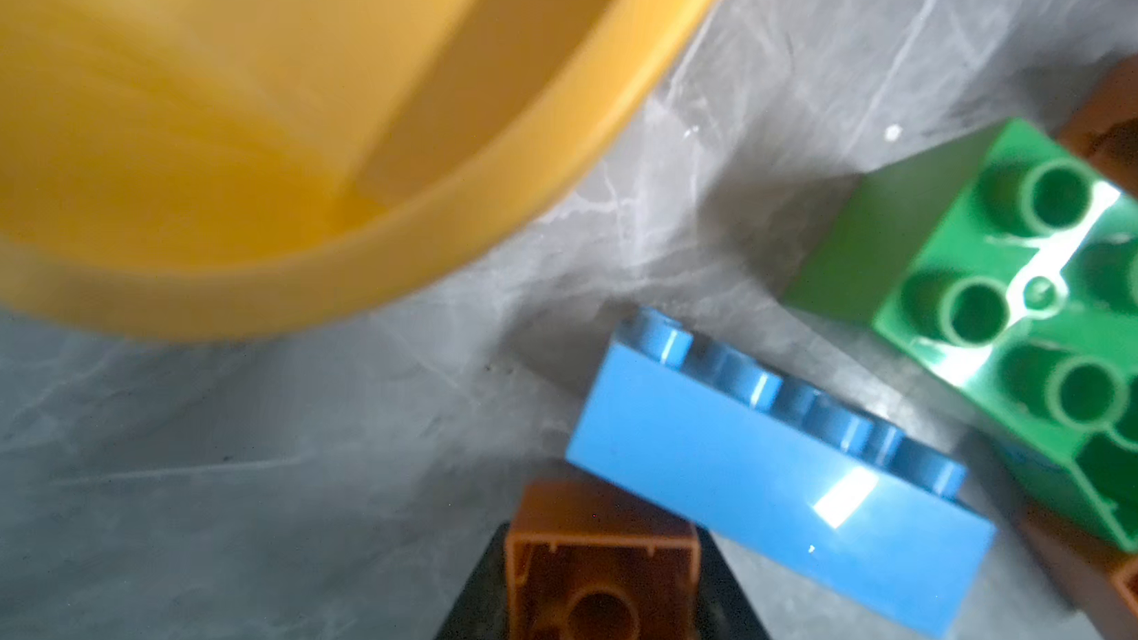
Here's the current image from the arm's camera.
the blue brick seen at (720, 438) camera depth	7 cm
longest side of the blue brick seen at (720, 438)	6 cm
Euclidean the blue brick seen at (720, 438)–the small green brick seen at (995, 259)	4 cm
